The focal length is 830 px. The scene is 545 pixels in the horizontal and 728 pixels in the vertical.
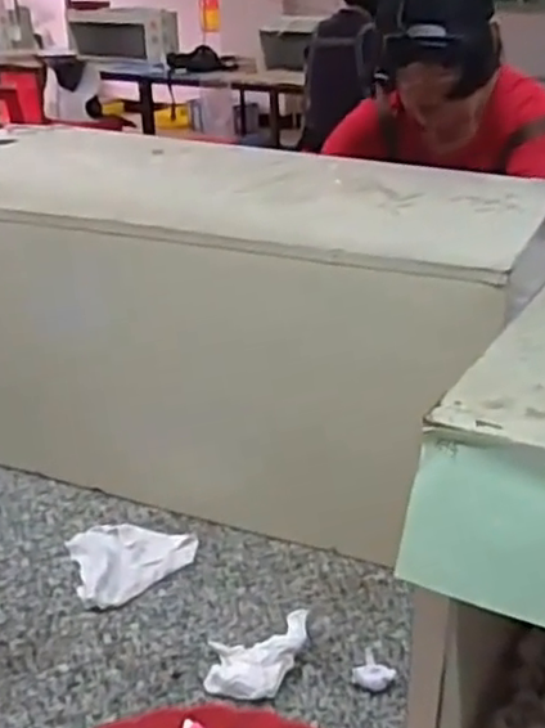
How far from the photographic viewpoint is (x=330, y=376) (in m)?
0.78

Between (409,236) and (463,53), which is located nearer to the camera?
(409,236)

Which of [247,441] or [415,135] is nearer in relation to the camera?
[247,441]

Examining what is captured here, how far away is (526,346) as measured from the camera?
17.50 inches

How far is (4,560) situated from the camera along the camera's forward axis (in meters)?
0.77

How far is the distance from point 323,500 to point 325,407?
90 mm

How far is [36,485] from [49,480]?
0.048ft

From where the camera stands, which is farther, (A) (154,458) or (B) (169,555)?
(A) (154,458)

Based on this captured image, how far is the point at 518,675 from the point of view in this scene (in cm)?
56.5

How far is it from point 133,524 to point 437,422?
1.623ft

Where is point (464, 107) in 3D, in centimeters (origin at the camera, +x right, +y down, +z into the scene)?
(30.5, -40.6, 130.2)

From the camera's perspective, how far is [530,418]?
368mm

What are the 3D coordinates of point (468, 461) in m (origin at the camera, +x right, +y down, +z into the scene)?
(0.088, 0.043, 0.364)

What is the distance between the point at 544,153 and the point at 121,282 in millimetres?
747

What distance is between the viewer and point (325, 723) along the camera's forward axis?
575 millimetres

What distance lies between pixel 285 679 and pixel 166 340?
1.172ft

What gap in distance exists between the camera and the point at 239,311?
806mm

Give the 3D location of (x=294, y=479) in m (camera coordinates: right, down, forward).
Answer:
(0.023, 0.111, 0.798)

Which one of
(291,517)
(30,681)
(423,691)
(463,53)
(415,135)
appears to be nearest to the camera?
(423,691)

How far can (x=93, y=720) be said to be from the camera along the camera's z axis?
0.59 m

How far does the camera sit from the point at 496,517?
1.181 ft

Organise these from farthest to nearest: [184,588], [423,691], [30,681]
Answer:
[184,588] → [30,681] → [423,691]

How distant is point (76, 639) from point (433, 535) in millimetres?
392
